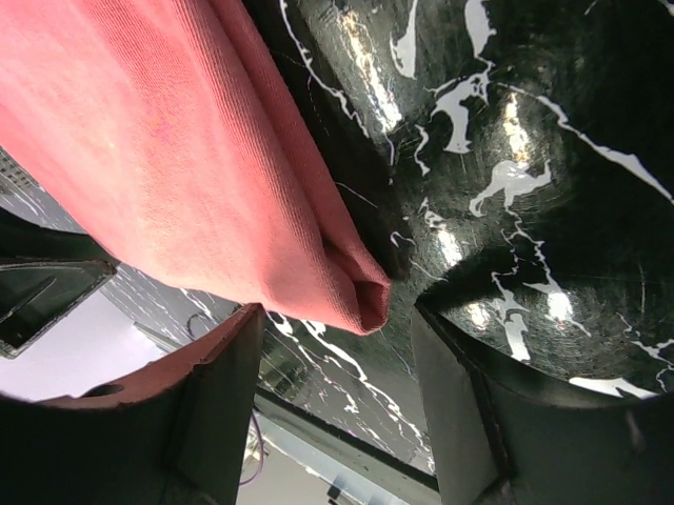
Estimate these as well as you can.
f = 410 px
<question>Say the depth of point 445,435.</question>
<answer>10.3 centimeters from the camera.</answer>
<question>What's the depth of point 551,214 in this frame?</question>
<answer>I'd say 8.9 centimeters.</answer>
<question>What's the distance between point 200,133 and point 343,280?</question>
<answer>My estimate is 6.0 centimeters.</answer>
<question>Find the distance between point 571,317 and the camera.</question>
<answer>Looks like 10.8 centimeters.</answer>
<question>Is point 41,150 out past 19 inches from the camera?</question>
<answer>No.</answer>
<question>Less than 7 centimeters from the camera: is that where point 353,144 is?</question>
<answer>No.</answer>
